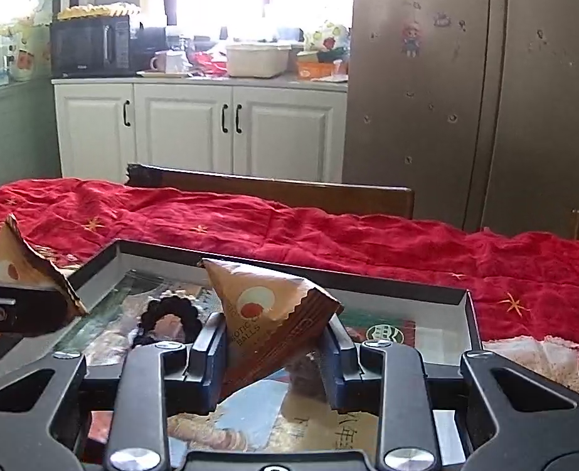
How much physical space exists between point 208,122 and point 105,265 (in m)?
1.494

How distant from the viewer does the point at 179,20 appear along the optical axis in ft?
6.944

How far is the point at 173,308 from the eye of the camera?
33.8 cm

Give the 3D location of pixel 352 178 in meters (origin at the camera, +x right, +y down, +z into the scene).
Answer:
(0.193, -0.172, 1.410)

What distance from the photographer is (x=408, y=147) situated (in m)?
1.328

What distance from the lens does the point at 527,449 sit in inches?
2.19

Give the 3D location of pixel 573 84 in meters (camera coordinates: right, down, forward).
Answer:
(0.833, -0.426, 1.130)

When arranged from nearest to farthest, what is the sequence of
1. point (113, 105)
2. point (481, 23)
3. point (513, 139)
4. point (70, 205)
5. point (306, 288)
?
point (306, 288) < point (70, 205) < point (481, 23) < point (513, 139) < point (113, 105)

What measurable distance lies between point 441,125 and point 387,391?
1.317 metres

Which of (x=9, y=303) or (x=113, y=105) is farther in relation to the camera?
(x=113, y=105)

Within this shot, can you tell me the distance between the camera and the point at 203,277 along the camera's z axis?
1.347 feet

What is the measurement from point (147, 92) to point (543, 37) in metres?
1.498

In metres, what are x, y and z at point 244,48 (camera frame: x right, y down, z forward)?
(-0.177, -0.741, 1.751)

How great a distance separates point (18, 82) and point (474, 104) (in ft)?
6.454

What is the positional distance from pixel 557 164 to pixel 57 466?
1.466m

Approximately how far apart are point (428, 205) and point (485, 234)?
861 millimetres

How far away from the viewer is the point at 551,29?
1.086 m

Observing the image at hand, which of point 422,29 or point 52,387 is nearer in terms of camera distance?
point 52,387

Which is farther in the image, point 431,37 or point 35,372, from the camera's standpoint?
point 431,37

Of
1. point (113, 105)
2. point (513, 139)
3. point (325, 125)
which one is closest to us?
point (513, 139)

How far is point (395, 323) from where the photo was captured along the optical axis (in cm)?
37.0

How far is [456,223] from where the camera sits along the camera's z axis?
138.2 cm

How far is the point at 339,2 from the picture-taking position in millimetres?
1907
